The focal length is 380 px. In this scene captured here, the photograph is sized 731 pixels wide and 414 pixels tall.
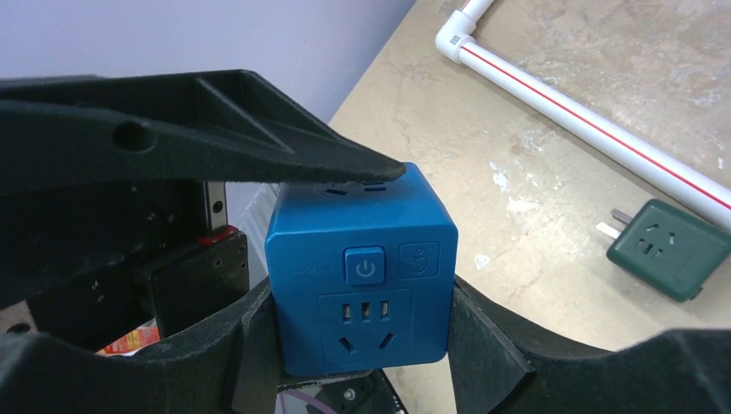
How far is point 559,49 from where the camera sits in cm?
39.6

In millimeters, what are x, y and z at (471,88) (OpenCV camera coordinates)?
(120, -150, 452)

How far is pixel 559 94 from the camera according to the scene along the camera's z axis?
1.194 ft

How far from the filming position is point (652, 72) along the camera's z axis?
0.34 metres

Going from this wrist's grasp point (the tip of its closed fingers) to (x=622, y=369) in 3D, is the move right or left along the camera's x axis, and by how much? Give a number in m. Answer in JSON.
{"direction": "right", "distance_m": 0.031}

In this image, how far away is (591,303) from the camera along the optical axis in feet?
1.09

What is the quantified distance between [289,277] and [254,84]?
7.9 cm

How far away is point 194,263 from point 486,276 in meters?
0.31

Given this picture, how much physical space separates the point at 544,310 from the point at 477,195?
0.14 metres

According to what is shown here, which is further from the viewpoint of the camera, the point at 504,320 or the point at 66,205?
the point at 66,205

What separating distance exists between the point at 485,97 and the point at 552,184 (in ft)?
0.44

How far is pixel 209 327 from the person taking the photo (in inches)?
3.40

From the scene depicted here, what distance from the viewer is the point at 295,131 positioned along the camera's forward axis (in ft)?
0.45

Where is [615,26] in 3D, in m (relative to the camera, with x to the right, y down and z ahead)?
(0.240, -0.184, 0.367)

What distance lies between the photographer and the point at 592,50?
0.38 meters

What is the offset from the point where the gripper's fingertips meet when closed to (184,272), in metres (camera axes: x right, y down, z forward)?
(-0.078, 0.000, 0.010)

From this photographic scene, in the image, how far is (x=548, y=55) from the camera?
1.317 ft

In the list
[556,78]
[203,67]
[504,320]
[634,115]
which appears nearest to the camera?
[504,320]

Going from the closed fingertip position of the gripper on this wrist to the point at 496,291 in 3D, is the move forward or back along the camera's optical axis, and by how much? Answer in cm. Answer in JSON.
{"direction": "forward", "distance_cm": 23.9}

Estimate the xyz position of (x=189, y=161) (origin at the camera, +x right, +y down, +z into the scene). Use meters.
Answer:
(-0.051, -0.014, 0.103)

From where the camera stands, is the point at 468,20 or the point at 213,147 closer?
the point at 213,147

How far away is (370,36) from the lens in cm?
57.3

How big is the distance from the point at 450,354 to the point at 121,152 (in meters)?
0.11

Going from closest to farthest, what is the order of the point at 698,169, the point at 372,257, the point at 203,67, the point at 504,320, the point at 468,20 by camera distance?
the point at 504,320, the point at 372,257, the point at 698,169, the point at 468,20, the point at 203,67

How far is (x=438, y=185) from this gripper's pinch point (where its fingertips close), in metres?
0.32

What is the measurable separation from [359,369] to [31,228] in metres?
0.11
